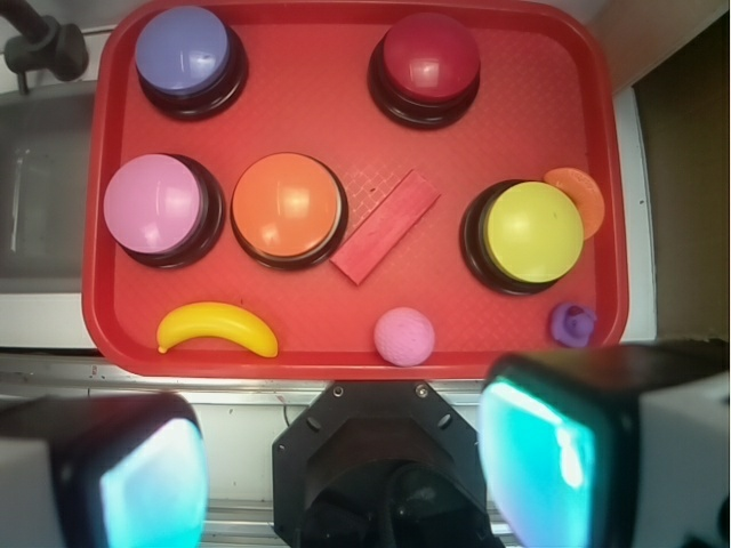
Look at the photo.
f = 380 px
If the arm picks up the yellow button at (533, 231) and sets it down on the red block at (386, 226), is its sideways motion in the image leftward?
Yes.
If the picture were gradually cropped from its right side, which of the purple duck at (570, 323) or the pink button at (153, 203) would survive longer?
The pink button.
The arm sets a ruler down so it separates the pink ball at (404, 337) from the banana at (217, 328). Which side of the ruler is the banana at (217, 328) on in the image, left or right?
Left.
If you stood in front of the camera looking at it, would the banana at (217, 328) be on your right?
Yes.
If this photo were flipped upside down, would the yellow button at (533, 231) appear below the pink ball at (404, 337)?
Yes.
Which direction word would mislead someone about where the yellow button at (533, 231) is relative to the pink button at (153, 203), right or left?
Left.
